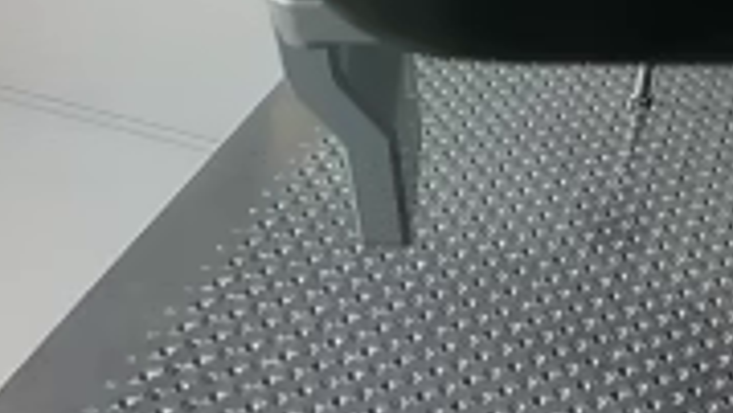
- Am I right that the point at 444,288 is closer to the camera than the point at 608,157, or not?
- yep
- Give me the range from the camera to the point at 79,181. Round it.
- ~193 cm
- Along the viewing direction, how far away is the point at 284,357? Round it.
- ~70 cm
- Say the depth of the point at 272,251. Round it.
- ~77 cm
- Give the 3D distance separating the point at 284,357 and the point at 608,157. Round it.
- ~29 cm
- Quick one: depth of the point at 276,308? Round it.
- ~73 cm
